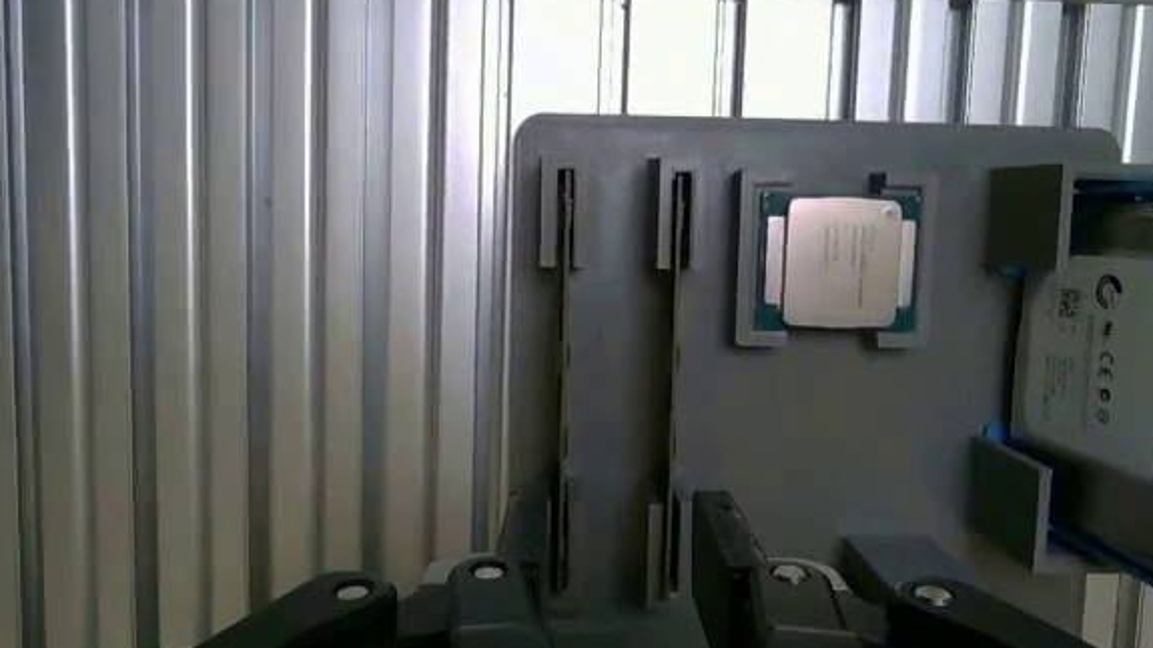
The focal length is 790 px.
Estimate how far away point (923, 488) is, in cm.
27.4
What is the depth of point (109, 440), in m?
0.274
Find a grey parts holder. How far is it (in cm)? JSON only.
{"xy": [835, 436], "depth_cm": 27.1}
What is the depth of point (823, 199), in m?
0.252
